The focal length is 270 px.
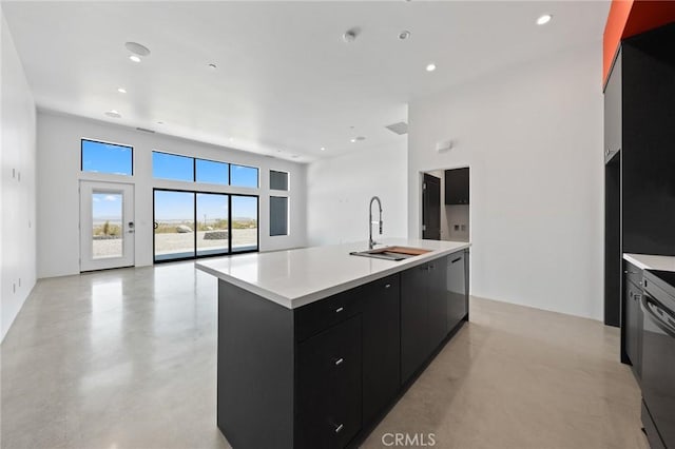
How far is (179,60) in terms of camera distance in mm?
3447

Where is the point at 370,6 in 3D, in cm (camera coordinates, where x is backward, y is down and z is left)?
(-258, -211, -32)

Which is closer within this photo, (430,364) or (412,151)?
(430,364)

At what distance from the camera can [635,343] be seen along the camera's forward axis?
198 centimetres

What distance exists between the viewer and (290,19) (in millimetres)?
2748

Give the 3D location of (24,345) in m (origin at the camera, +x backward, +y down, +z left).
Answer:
(-2.50, 1.13, 2.94)

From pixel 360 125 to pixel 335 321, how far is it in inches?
215

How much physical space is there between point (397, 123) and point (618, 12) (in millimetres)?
3708

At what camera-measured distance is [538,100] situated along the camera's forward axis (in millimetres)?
3455

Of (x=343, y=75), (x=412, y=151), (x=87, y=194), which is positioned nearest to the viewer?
(x=343, y=75)

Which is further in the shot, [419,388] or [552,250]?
[552,250]

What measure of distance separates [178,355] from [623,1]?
15.5 ft

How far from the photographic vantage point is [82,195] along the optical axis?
5672mm

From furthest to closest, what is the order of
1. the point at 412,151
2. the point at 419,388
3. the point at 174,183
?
the point at 174,183
the point at 412,151
the point at 419,388

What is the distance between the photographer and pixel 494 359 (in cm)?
228

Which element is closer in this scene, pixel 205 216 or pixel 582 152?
pixel 582 152

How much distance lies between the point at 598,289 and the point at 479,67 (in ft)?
10.3

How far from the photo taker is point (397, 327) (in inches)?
67.8

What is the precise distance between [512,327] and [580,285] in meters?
1.11

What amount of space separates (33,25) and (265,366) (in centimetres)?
430

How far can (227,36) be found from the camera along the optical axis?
9.86 ft

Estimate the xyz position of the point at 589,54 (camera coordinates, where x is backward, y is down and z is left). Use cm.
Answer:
(-312, -199, -294)

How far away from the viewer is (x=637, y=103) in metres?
2.18
